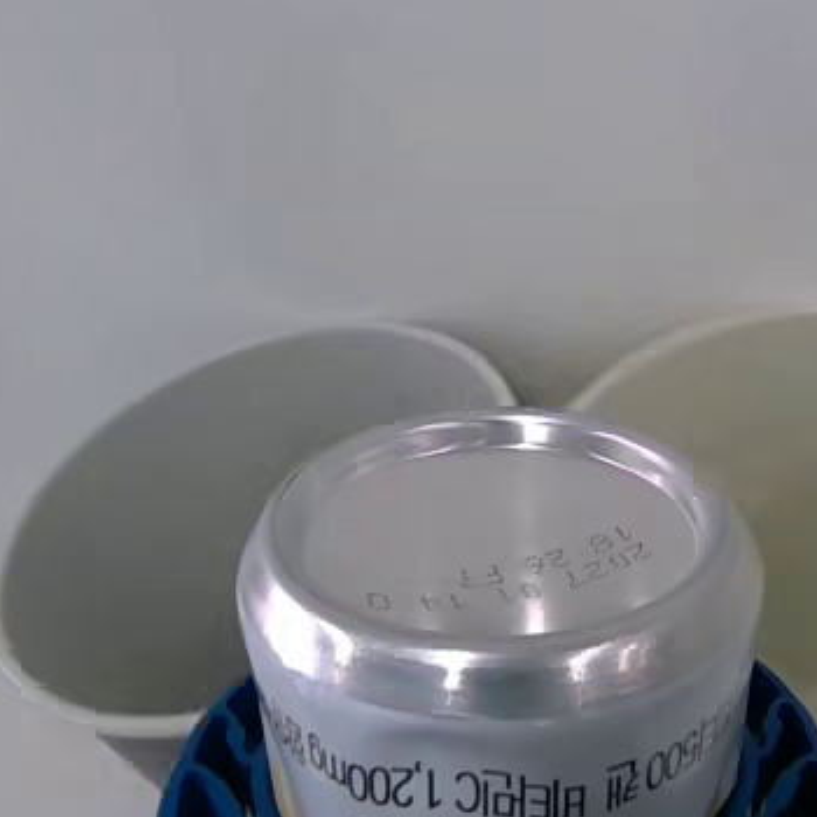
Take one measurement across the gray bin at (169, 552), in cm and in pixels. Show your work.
True span ≈ 19.0 cm
Edges: (38, 701), (386, 325)
Span in pixels = √((386 - 38)² + (701 - 325)²) = 512 px
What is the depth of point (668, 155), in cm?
32.9
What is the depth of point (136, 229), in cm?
40.4
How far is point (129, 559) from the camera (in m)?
0.384
